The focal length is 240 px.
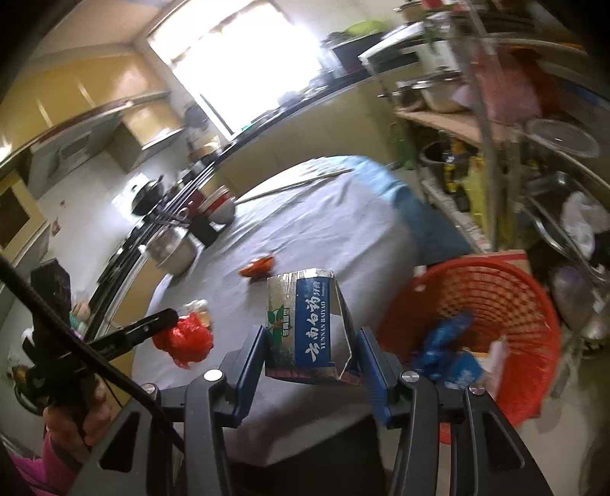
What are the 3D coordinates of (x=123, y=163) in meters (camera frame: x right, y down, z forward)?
(-1.479, -0.843, 1.288)

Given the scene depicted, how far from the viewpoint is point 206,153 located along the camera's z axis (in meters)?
1.778

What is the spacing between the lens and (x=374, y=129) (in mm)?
1392

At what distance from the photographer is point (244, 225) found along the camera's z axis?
25.76 inches

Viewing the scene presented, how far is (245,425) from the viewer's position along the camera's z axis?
0.234m

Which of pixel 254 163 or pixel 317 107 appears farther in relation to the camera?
pixel 254 163

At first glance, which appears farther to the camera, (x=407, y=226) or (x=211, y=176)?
(x=211, y=176)

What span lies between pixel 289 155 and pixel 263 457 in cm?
170.2

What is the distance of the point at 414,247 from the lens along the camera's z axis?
30.5cm

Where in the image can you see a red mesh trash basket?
[495,301]

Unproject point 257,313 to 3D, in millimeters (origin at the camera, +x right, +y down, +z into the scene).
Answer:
(-82, 71, 364)

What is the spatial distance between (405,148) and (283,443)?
5.596 feet

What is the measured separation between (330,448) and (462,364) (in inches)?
7.51

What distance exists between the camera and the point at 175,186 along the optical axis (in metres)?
1.558

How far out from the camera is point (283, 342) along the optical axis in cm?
10.6

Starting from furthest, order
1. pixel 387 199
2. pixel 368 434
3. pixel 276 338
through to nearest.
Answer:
pixel 387 199
pixel 368 434
pixel 276 338

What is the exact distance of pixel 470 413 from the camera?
0.052m

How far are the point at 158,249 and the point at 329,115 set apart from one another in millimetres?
1355
